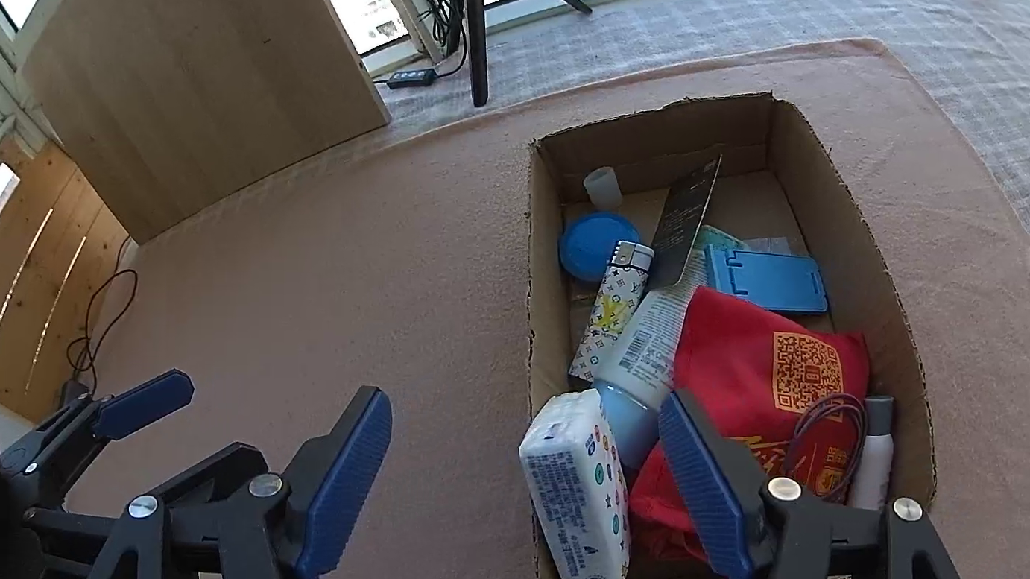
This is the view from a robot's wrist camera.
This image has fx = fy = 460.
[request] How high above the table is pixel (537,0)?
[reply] about 0.7 in
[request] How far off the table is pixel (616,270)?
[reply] about 1.2 in
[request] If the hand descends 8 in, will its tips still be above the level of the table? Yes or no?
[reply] no
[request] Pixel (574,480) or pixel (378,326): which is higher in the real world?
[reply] pixel (574,480)
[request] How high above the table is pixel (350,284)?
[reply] about 0.0 in
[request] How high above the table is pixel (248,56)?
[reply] about 5.7 in
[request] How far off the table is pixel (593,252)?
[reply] about 1.0 in
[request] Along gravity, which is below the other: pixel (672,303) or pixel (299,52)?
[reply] pixel (672,303)
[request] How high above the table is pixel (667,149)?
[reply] about 1.4 in
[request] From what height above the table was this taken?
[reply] about 9.6 in
